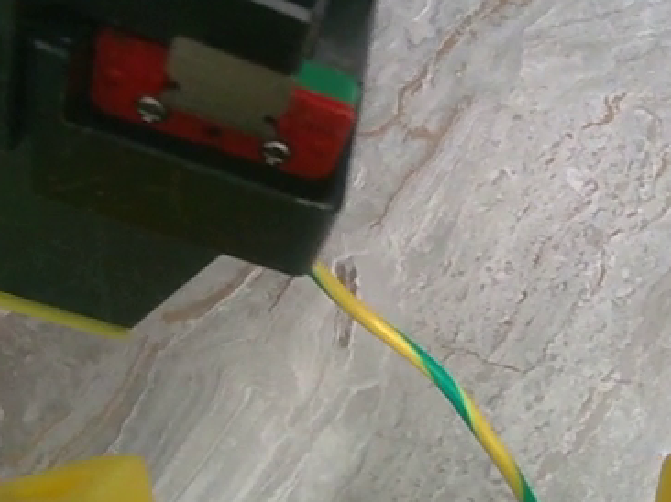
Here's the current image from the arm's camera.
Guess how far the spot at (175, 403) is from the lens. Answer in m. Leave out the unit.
0.191
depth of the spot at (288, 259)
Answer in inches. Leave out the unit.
2.5
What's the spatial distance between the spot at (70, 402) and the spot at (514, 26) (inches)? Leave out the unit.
6.4
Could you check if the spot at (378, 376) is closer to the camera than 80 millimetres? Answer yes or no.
no
